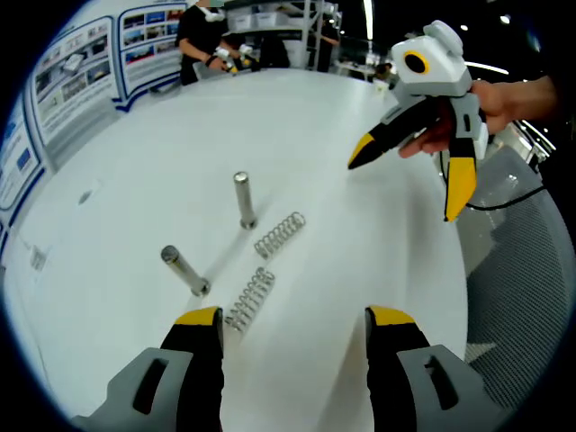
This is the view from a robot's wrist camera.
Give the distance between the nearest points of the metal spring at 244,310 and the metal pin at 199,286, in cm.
2.3
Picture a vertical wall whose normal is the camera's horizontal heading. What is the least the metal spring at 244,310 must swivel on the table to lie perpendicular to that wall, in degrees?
25
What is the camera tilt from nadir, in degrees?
41
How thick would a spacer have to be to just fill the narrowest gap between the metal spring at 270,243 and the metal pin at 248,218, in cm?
1.5
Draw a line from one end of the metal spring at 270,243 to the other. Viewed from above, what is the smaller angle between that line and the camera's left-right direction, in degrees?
48
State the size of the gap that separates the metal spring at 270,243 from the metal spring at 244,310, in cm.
1.0
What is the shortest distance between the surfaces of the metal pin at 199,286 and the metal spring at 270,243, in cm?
4.9
